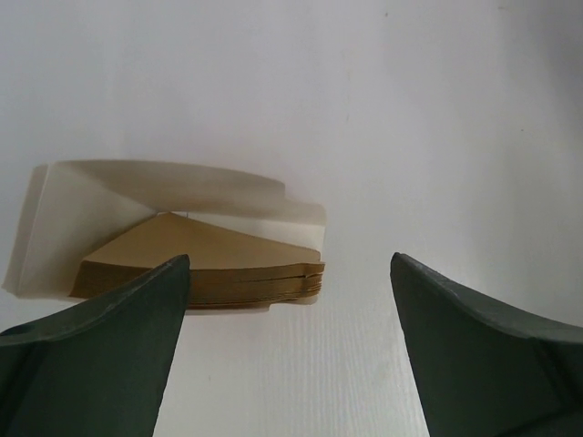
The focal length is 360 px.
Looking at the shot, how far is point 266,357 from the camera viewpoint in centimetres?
25.0

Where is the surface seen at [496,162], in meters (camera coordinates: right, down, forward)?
(0.164, -0.046, 0.283)

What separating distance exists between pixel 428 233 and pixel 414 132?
0.082 metres

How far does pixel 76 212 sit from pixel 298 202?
0.159 meters

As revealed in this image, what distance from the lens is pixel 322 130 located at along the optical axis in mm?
280

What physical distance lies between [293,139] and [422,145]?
10.3cm

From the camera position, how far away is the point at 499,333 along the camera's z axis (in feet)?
0.237

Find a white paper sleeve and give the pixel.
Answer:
(73,209)

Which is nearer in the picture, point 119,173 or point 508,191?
point 119,173

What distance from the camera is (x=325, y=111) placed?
0.283m

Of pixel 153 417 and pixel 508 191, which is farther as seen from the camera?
pixel 508 191

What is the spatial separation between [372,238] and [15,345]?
0.234m

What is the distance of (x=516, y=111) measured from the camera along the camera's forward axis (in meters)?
0.292

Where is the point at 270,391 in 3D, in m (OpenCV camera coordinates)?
(-0.017, 0.121, 0.246)

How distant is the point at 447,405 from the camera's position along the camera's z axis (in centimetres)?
9.7

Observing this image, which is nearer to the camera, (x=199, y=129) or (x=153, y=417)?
(x=153, y=417)

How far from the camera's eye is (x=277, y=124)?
280 mm

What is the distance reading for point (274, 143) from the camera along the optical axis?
277mm
